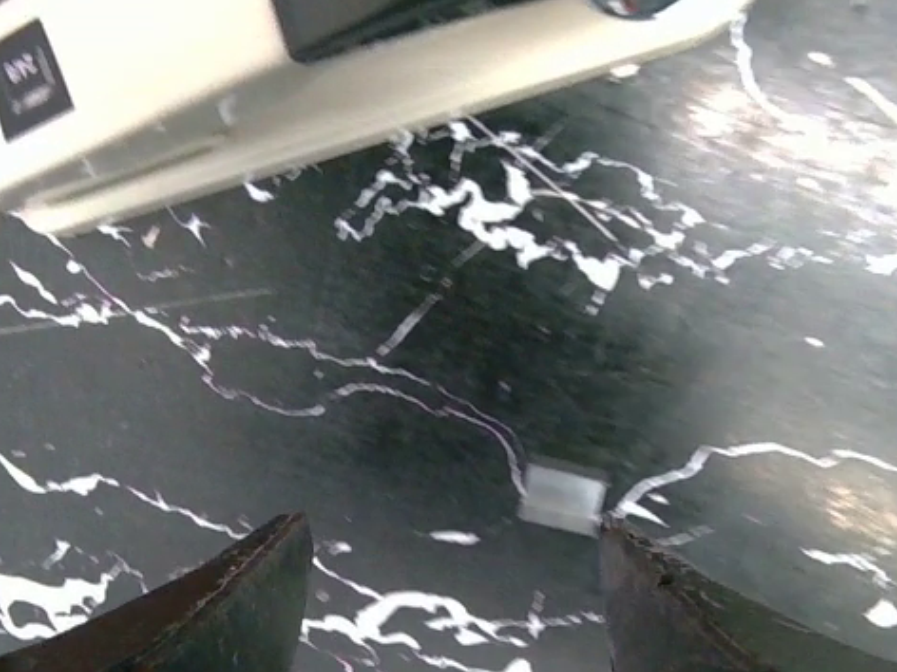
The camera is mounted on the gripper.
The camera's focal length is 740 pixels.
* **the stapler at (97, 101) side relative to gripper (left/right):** Left
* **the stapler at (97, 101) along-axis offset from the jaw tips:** 2.5 cm
